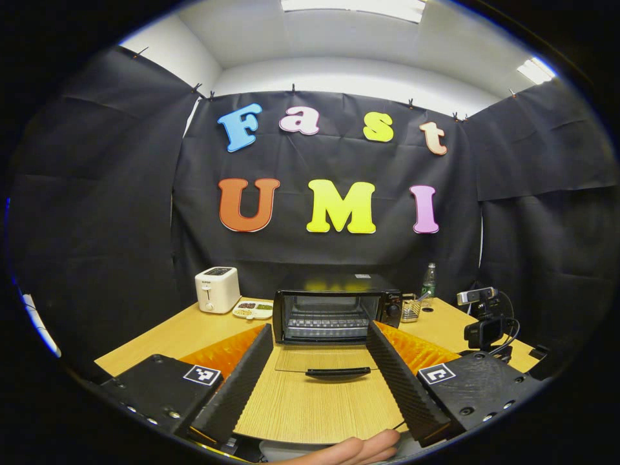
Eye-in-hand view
Q: Which is farther out, point (309, 372) or point (249, 269)? Tell me briefly.
A: Point (249, 269) is the more distant one.
Q: From the camera, how far is point (398, 170)? Tell me briefly.
A: 95.5 cm.
Q: Compare the depth of point (161, 312) and point (438, 292). Which is farther? Tell me briefly.
A: Point (438, 292) is the farther one.
Q: Assess if point (415, 301) is at a larger distance from the camera than point (346, 127).
A: No.
